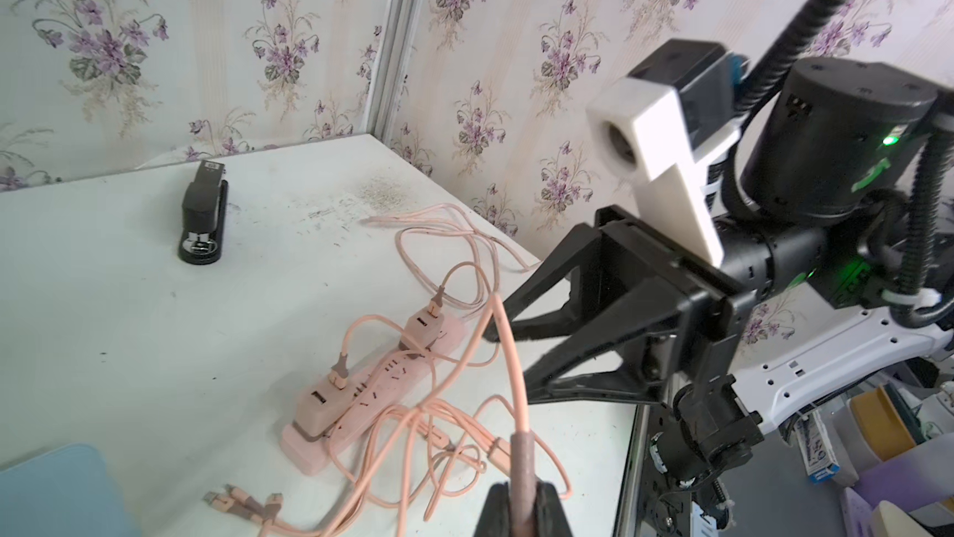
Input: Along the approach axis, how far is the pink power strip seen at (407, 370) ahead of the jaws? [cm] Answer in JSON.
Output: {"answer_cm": 26.5}
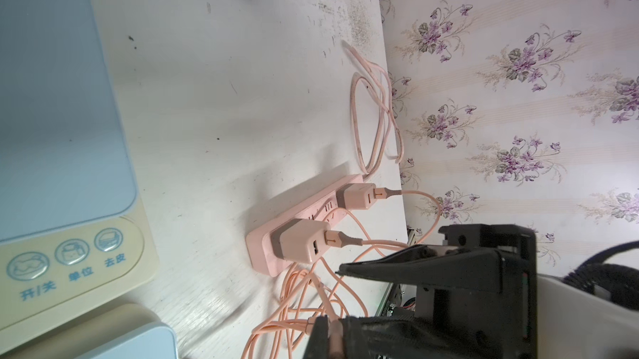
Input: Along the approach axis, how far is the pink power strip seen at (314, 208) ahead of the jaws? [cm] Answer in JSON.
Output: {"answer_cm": 19.0}
